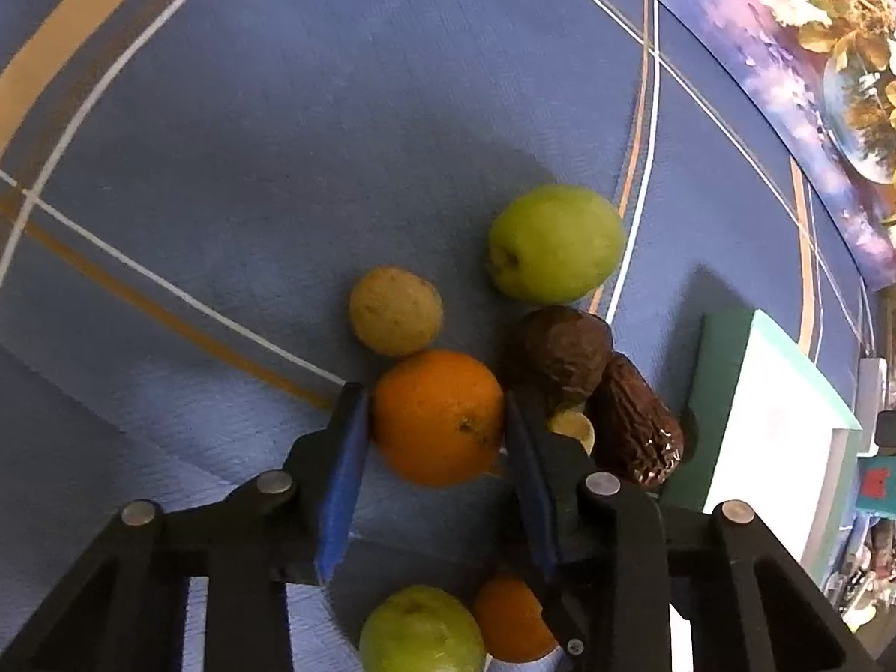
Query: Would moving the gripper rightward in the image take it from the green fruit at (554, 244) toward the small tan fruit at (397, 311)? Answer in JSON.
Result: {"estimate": "no"}
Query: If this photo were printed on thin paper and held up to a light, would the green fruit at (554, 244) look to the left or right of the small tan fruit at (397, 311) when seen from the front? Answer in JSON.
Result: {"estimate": "right"}
